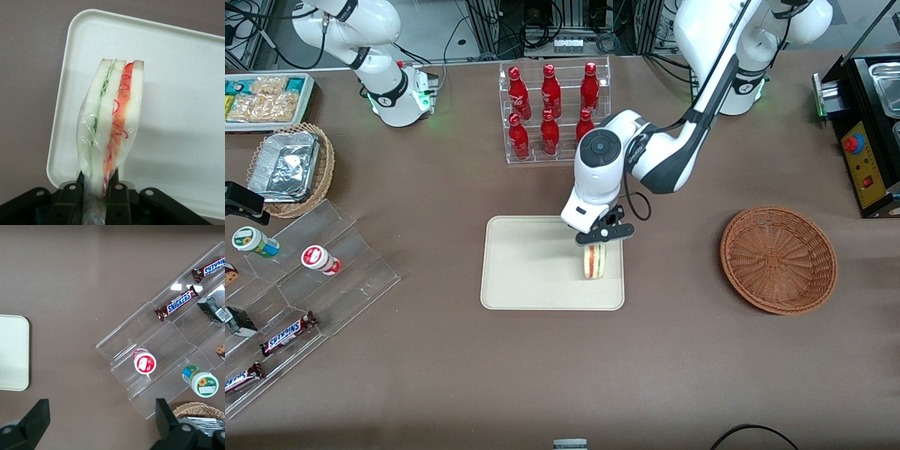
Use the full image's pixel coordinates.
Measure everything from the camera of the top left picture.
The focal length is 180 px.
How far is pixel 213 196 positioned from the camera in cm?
28.7

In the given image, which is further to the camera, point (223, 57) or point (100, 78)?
point (223, 57)

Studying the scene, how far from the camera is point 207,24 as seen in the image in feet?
0.844

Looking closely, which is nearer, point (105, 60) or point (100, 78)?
point (100, 78)

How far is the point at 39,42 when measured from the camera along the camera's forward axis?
0.264 m

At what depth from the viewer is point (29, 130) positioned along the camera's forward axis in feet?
0.917

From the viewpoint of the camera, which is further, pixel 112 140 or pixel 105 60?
pixel 105 60

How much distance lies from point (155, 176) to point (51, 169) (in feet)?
0.532

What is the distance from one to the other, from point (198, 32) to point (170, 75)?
2.76 inches

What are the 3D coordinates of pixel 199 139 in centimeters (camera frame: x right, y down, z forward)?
(13.4, 4.1, 27.6)

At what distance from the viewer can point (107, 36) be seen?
258mm

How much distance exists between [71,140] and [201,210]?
0.777ft

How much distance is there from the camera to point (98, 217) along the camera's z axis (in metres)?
0.130

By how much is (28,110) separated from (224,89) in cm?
29.5

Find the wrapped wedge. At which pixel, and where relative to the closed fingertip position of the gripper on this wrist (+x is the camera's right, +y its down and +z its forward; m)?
[111,126], offset (0.009, -0.042, -0.006)

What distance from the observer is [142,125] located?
273 millimetres

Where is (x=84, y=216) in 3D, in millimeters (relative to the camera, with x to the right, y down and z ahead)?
(-20, 76, 130)

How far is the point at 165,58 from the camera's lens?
261 millimetres
